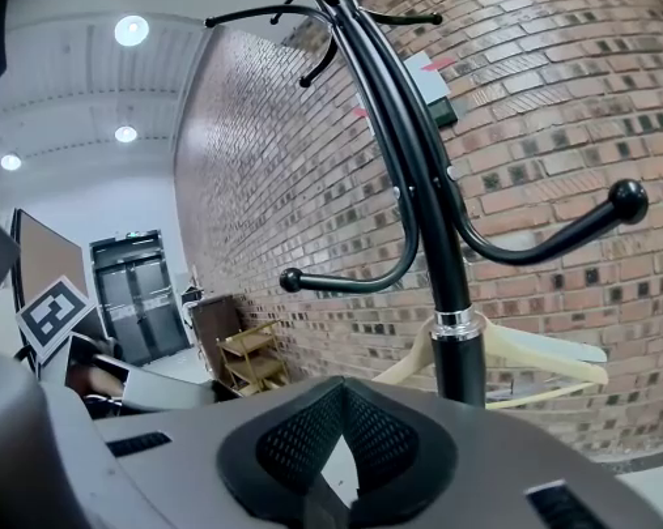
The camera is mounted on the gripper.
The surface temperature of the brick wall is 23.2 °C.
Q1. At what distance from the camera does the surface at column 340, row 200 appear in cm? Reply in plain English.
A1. Around 83.1 cm.

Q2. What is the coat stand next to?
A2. The coat stand is next to a brick wall.

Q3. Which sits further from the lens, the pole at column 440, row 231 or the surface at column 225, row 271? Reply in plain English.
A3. The surface at column 225, row 271 is deeper.

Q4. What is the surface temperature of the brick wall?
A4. The surface temperature of the brick wall is 23.2 °C.

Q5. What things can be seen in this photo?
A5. There is a black coat stand, hangers, a brick wall, a grey double door, a wooden step stool, a black-and-white square marker and round ceiling lights.

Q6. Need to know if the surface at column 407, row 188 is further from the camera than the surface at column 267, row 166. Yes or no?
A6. no

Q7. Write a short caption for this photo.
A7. A wide-angle indoor view of a black coat stand in front of a brick wall.

